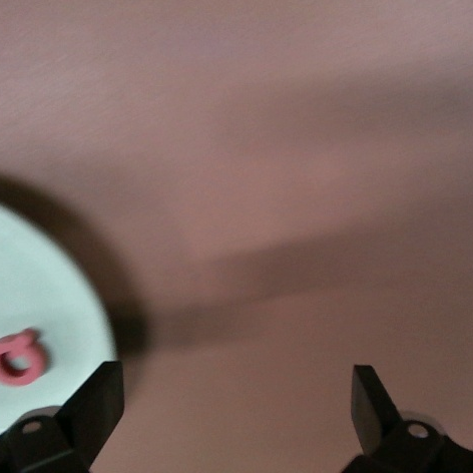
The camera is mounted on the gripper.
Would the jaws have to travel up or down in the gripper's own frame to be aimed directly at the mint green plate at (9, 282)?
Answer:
up
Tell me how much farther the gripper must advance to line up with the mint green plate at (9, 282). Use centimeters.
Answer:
6.2cm
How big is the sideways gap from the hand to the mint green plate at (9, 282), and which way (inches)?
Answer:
left by 5.4in
